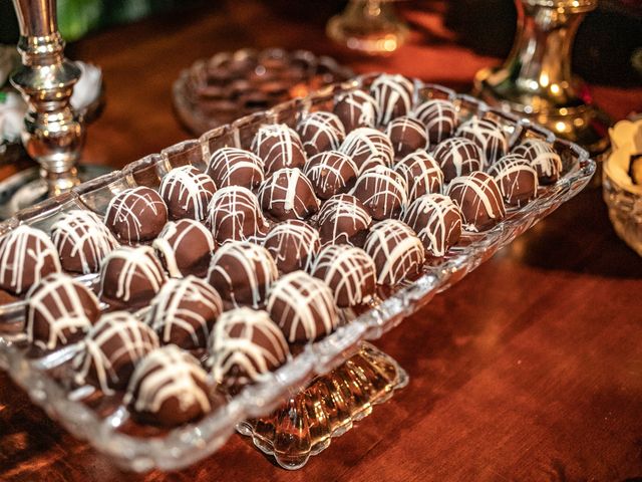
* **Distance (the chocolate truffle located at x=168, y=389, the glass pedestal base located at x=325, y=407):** 11.7 cm
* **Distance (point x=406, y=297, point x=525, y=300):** 14.4 cm
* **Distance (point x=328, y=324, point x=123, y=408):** 8.5 cm
